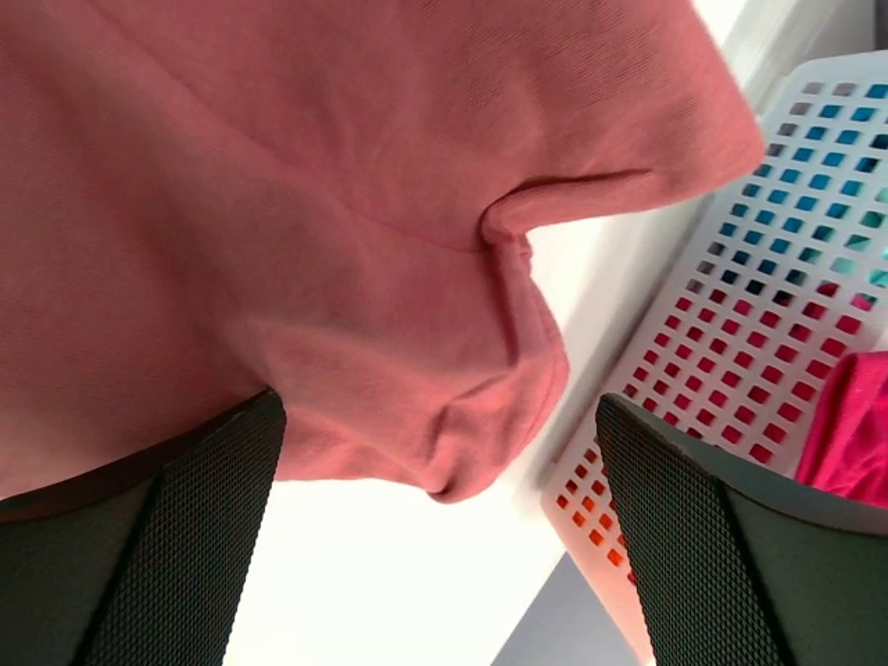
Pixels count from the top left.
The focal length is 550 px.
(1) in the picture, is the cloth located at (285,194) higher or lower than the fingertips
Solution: Higher
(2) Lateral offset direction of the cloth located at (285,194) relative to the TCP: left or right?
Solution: Left
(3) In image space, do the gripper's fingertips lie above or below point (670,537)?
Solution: Above
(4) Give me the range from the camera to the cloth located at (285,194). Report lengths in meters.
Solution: Around 0.116m
